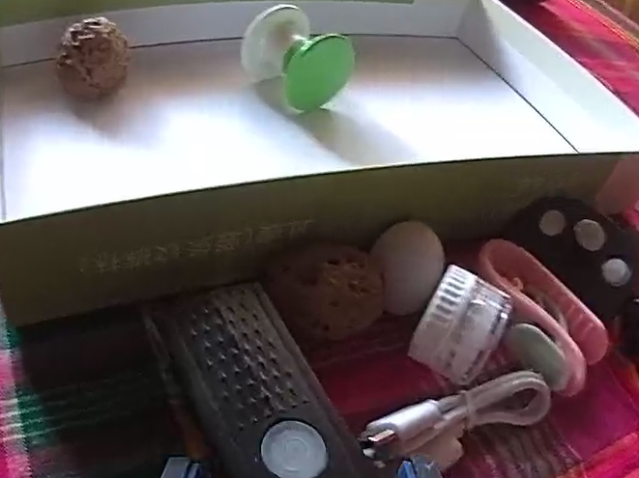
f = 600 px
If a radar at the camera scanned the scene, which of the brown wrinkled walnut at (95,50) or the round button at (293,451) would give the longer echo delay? the brown wrinkled walnut
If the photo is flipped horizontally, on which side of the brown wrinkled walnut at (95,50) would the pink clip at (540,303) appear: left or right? left
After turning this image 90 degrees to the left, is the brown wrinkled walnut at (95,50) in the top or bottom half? bottom
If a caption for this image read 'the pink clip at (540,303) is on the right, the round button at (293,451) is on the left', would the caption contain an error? no
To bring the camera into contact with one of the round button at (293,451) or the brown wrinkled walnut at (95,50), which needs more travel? the brown wrinkled walnut
